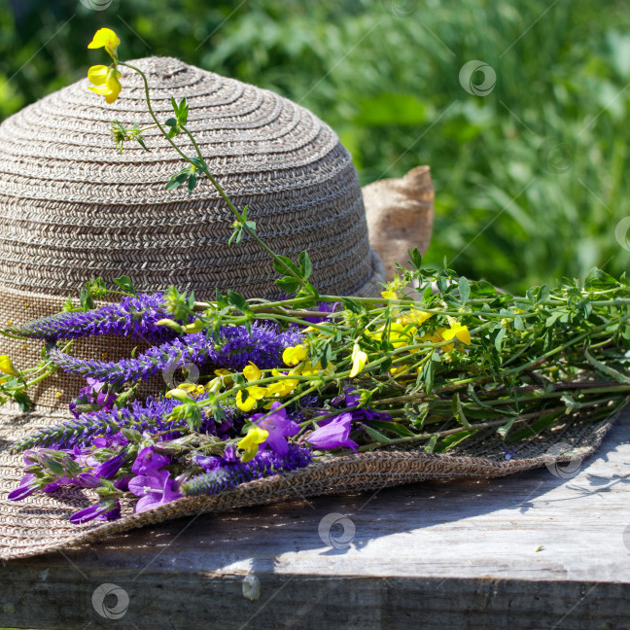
How long is the tall purple veronica flower @ <190, 352> please? Answer in a sentence.
The longest visible dimension of the tall purple veronica flower @ <190, 352> is 9.3 cm.
